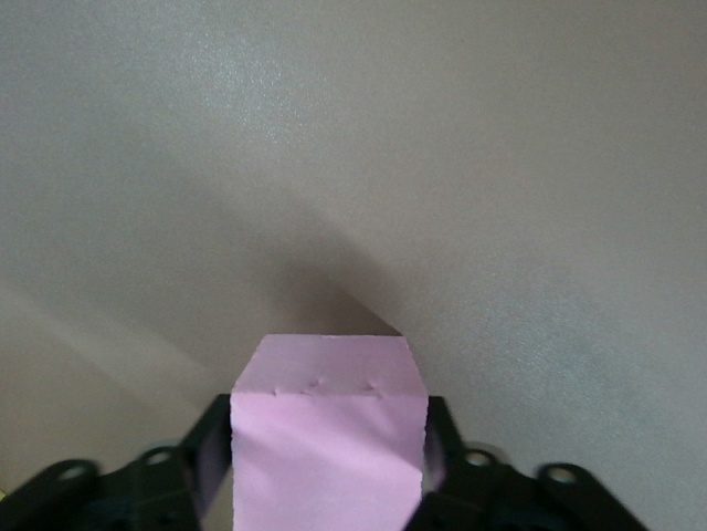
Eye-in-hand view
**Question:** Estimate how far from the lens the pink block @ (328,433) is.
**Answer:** Approx. 13.4 cm.

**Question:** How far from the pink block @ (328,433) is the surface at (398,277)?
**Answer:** Approx. 7.6 cm.

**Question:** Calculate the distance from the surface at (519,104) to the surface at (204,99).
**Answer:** Approx. 12.8 cm.

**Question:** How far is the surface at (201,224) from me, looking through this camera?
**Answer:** Approx. 18.1 cm.

